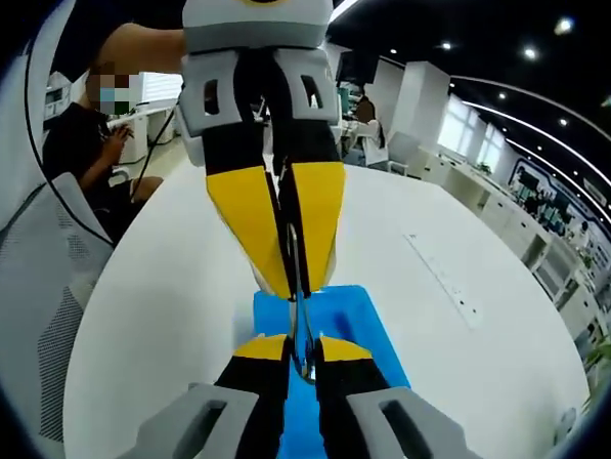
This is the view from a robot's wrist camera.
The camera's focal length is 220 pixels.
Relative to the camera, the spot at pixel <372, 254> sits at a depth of 37.7 centimetres.
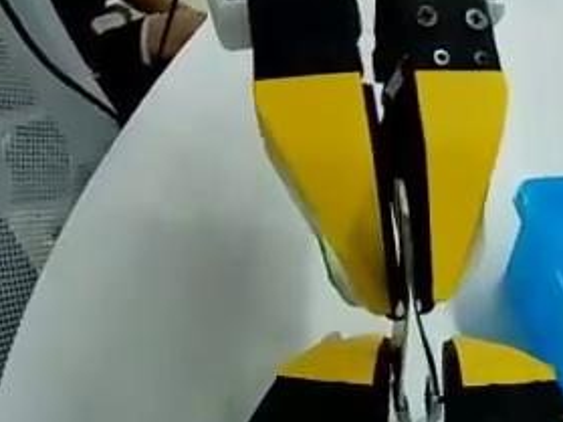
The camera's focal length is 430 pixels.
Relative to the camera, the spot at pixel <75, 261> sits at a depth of 22.1 centimetres.
